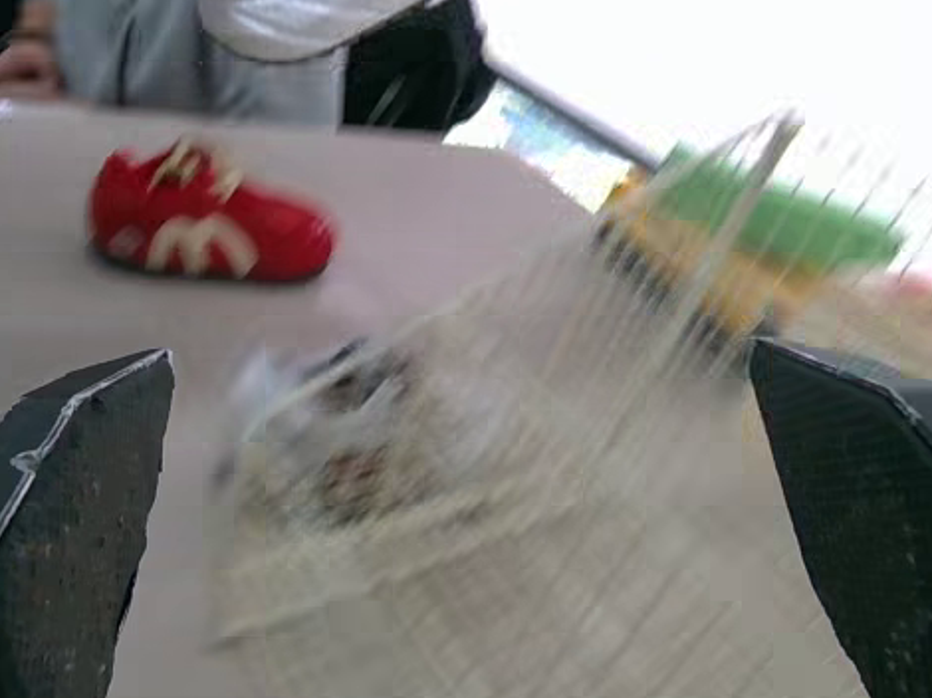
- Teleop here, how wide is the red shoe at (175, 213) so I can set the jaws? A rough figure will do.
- approximately 8 cm
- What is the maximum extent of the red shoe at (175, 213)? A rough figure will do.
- approximately 15 cm
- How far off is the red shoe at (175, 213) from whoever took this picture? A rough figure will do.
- approximately 46 cm
